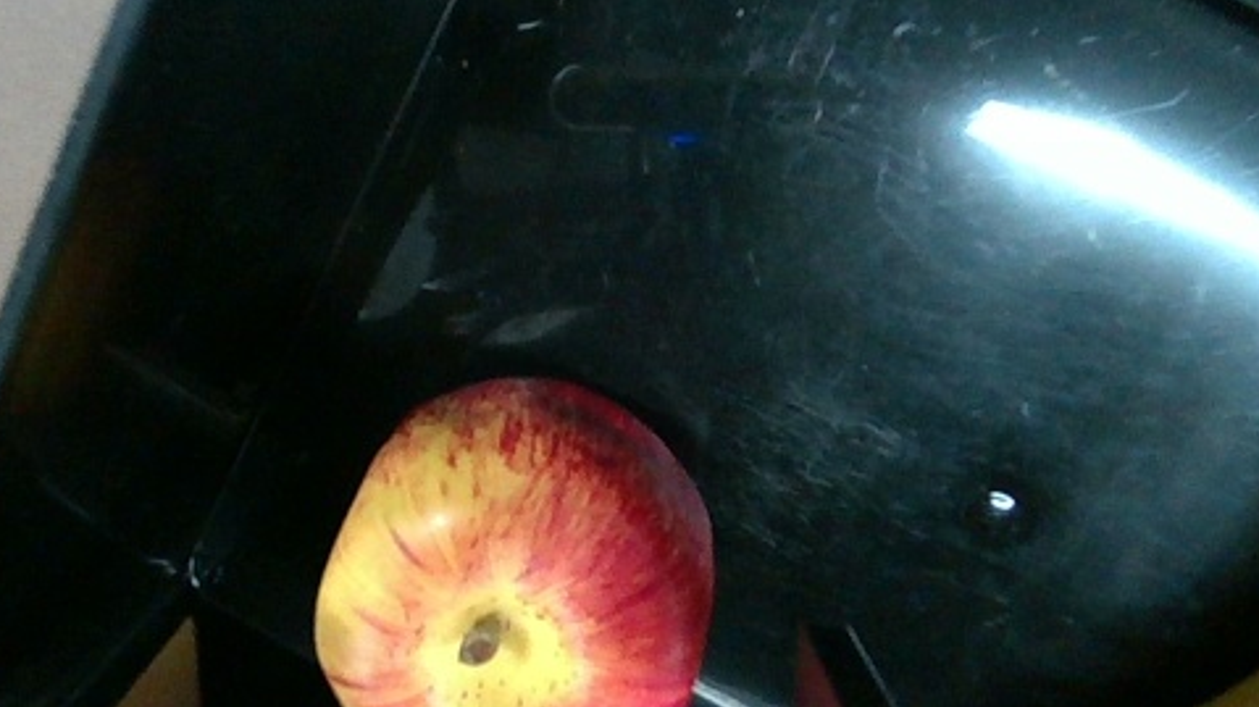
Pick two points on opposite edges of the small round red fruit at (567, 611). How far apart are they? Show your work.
True size ≈ 6.1 cm
Endpoints: (340, 536), (701, 656)
Apparent size = √((701 - 340)² + (656 - 536)²) = 380 px
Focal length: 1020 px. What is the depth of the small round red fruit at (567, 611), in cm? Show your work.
Depth = focal length × true size / apparent size = 1020 × 6.1 / 380 = 16.4 cm
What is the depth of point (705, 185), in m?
0.207
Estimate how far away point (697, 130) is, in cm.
20.6
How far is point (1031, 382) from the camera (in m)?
0.206
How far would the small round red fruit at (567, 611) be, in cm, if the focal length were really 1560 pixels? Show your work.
Depth = focal length × true size / apparent size = 1560 × 6.1 / 380 = 25.0 cm
